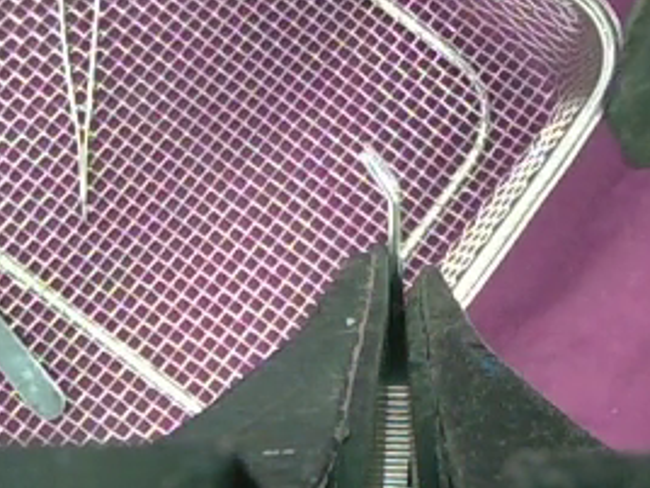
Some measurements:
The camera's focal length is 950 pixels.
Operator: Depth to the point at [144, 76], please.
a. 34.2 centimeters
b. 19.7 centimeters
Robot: a.
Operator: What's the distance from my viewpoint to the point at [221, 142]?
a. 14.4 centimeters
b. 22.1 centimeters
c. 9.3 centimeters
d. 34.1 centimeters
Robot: d.
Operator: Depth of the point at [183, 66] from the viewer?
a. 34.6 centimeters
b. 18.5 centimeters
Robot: a.
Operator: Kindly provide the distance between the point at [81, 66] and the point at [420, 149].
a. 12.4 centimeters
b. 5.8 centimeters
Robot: a.
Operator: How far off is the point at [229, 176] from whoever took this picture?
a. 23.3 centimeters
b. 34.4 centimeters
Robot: b.
